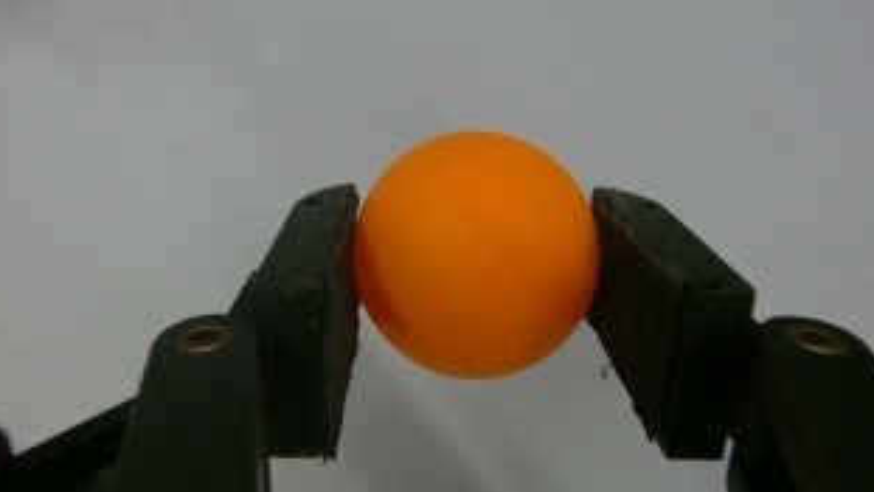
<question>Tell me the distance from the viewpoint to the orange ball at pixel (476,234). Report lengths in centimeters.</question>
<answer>Depth: 8.5 centimeters.</answer>
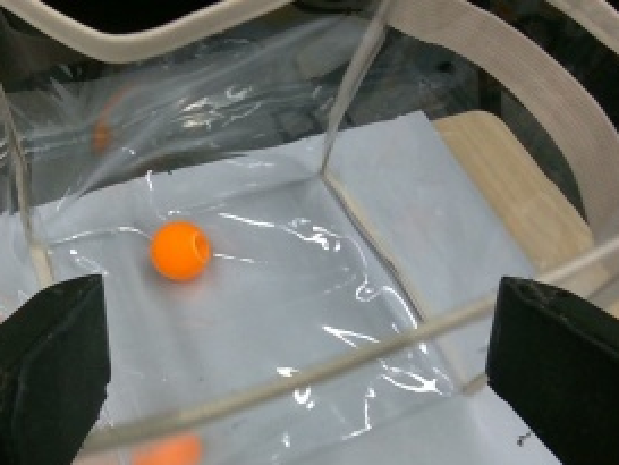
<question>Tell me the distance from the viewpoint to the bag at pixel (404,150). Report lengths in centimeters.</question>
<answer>Depth: 43.5 centimeters.</answer>
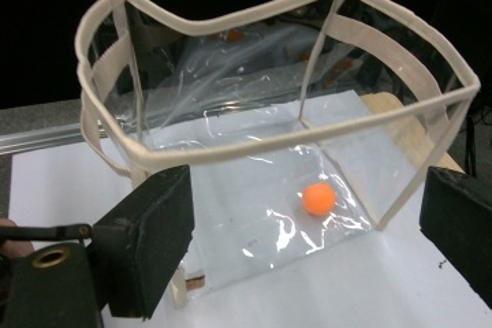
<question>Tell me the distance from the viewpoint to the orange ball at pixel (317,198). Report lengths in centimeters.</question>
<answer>Depth: 36.7 centimeters.</answer>
